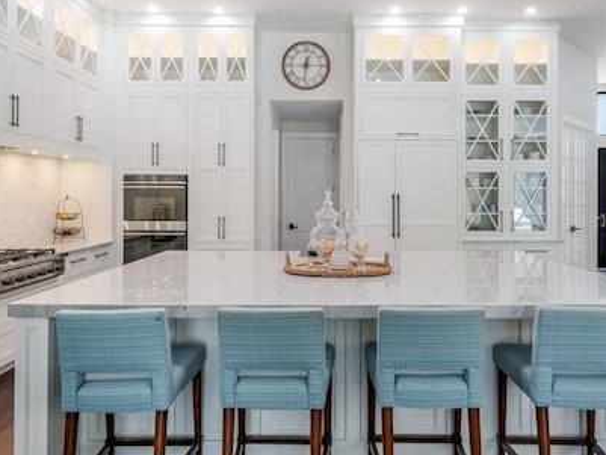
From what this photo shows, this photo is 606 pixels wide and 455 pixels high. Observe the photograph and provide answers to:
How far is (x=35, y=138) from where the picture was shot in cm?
387

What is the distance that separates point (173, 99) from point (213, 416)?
3.59 meters

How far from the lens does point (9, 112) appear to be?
3.56 metres

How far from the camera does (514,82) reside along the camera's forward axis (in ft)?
16.0

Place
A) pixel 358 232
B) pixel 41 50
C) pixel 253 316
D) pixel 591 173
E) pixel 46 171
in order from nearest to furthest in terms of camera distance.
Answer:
pixel 253 316
pixel 358 232
pixel 41 50
pixel 46 171
pixel 591 173

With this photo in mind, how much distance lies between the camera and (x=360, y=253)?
8.54ft

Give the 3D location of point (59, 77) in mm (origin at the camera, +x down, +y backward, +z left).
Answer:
(-1324, -4169, 2123)

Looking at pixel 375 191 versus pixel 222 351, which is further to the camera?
pixel 375 191

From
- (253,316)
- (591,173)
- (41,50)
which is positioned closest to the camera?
(253,316)

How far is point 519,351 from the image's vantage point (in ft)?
6.70

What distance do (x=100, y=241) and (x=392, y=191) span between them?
3.03m

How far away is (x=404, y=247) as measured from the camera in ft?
16.0

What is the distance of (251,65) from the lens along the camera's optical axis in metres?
4.89

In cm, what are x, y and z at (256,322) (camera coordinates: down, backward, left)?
(33, -168, 16)

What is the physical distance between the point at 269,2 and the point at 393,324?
3.86 metres

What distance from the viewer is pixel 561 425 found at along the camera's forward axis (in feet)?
7.27

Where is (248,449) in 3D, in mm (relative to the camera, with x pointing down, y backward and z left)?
(1051, -2294, 250)

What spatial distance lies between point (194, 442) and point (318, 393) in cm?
80

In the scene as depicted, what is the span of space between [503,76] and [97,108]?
429cm

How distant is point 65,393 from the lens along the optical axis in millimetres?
1797

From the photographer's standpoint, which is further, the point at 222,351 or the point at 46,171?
the point at 46,171

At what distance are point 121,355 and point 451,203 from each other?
3.86 meters

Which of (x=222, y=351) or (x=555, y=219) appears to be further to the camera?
(x=555, y=219)
